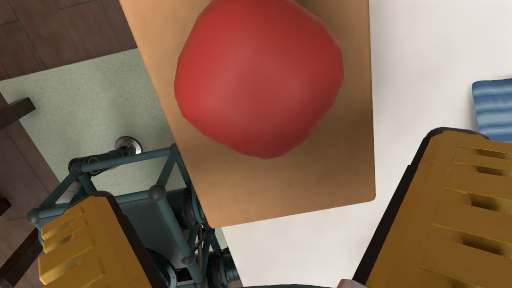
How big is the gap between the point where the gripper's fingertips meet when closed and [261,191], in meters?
0.050

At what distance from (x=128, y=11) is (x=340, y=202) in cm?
14.1

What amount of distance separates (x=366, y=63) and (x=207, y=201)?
0.355ft

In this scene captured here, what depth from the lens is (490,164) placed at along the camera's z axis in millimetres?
80

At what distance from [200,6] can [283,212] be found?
115 mm

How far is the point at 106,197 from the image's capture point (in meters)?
0.112

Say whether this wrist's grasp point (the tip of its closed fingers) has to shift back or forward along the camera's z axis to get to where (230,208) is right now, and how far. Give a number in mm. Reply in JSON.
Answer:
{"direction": "forward", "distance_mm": 55}

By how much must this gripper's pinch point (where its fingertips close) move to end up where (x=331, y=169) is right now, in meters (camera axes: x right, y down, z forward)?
(0.036, -0.006, 0.043)

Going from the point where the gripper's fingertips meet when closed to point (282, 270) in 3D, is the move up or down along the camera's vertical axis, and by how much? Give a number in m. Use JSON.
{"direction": "down", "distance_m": 0.121}

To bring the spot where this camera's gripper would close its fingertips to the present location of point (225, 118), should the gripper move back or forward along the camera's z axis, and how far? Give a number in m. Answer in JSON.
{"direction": "back", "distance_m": 0.031}

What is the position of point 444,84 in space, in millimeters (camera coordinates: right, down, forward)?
(145, -46, 231)

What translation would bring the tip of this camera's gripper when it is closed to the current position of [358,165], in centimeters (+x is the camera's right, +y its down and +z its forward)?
(5.0, -0.8, 4.2)

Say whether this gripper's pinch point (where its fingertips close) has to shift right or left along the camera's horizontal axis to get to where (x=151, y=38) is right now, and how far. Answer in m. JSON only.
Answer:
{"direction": "left", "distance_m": 0.048}

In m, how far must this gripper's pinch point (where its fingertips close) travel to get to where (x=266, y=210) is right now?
0.059

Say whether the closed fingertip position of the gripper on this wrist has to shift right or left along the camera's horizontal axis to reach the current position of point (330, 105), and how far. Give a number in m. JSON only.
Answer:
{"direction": "right", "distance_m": 0.018}

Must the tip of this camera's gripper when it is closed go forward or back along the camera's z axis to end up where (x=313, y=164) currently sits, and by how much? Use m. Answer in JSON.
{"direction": "forward", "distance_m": 0.041}

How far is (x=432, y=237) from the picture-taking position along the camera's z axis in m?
0.064

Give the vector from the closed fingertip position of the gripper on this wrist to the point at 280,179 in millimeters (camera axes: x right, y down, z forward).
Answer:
(9, 0, 46)

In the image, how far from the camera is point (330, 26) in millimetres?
125

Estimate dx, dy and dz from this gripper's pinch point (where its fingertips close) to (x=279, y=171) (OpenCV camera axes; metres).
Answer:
(0.008, -0.004, 0.043)
